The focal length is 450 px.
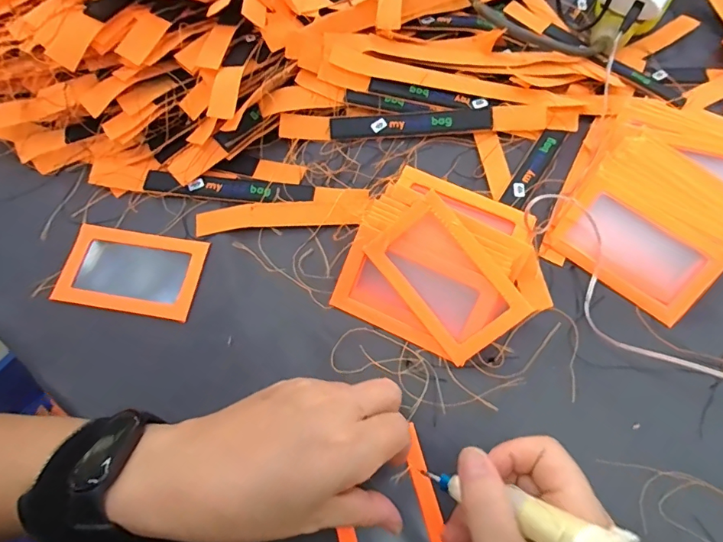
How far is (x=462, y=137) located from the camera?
387 millimetres

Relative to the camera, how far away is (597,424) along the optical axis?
0.983 ft

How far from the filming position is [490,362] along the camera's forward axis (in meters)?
0.315

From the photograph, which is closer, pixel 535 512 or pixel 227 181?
pixel 535 512

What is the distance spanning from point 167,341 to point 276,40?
0.832 feet

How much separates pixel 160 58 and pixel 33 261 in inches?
7.24

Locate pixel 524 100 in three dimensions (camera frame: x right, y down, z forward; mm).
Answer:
(139, -145, 386)

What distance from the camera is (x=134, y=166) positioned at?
14.68 inches

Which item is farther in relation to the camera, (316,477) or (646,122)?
(646,122)

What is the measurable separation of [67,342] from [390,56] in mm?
342

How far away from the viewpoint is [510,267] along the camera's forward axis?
0.306 metres

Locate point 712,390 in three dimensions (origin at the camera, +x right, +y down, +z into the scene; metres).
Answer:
(0.237, 0.081, 0.306)

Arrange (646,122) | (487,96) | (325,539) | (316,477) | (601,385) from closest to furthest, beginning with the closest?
(316,477) < (325,539) < (601,385) < (646,122) < (487,96)

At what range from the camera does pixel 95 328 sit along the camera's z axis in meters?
0.330

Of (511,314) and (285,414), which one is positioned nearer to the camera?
(285,414)

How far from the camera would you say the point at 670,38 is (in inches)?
16.84

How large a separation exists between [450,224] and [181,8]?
0.879 feet

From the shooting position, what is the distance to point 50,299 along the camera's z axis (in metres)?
0.333

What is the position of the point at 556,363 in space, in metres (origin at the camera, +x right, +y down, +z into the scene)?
(0.135, 0.064, 0.314)

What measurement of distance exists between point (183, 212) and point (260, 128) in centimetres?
9.4

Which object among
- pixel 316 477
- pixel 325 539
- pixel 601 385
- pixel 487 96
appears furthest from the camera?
pixel 487 96

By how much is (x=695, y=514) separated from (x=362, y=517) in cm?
20.5

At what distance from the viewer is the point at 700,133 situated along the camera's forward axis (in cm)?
33.7
